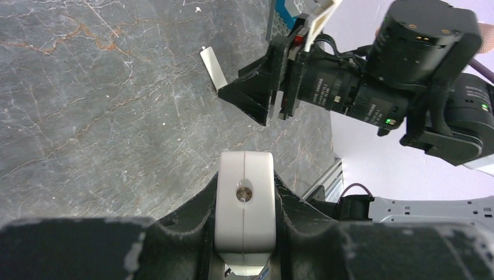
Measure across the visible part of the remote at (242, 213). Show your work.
True span ≈ 2.0 cm
Edge pixels: (215, 213), (275, 213)
Span in pixels = 275 - 215 = 60 px
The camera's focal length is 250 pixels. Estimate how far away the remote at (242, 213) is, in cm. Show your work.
Distance = focal length × true span / span in pixels = 250 × 2.0 / 60 = 8.3 cm
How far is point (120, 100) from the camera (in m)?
0.23
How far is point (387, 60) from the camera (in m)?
0.21
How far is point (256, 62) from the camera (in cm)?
33.0
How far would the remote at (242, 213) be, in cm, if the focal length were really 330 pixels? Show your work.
Distance = focal length × true span / span in pixels = 330 × 2.0 / 60 = 11.0 cm
